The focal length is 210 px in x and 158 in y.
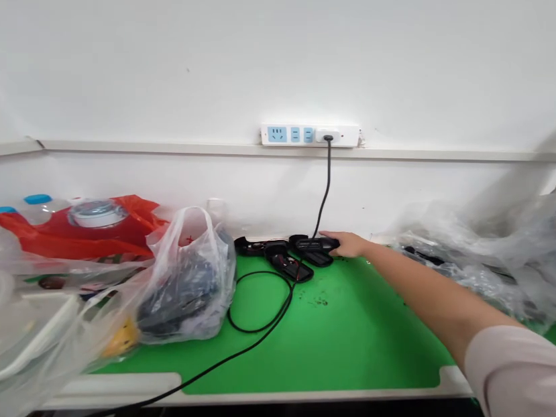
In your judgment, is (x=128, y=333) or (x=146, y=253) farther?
(x=146, y=253)

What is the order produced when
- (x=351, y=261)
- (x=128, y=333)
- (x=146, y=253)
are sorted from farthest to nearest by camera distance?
(x=351, y=261) > (x=146, y=253) > (x=128, y=333)

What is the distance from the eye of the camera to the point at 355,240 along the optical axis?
0.446m

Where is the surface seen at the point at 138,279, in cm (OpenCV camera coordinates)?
(-23.3, 16.1, 40.9)

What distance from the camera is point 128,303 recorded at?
0.336 meters

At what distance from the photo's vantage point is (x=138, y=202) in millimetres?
443

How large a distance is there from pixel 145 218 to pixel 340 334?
1.469 feet

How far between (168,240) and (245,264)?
0.216 metres

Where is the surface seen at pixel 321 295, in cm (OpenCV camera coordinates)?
(9.3, 23.7, 42.4)

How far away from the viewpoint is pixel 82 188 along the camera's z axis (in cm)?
62.5

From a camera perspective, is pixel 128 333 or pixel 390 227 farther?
pixel 390 227

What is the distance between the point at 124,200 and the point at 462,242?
0.689 metres

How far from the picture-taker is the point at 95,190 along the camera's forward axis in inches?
24.26

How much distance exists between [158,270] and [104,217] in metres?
0.191

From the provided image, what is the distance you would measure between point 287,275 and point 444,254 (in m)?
0.389

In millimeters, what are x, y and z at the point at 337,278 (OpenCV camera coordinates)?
(139, 210, 463)

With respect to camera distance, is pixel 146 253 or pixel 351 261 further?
pixel 351 261

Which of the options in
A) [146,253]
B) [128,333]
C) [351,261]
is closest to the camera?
[128,333]

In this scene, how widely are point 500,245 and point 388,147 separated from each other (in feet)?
1.160

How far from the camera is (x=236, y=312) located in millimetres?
405

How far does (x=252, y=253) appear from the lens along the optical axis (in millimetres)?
574

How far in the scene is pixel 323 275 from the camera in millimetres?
474

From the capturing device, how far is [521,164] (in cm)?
40.1
